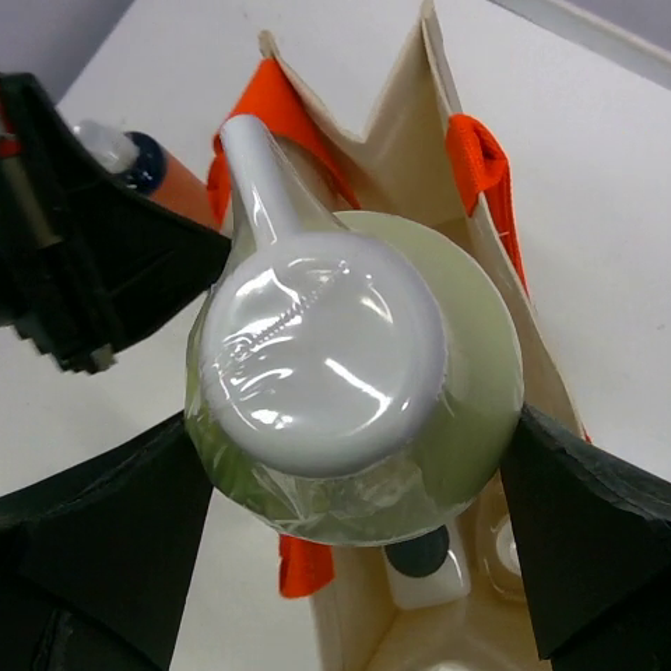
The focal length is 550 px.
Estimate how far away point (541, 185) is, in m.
0.51
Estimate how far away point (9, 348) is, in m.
0.57
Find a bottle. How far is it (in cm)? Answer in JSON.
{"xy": [355, 392], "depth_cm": 9.1}
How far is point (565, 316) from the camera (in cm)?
48.1
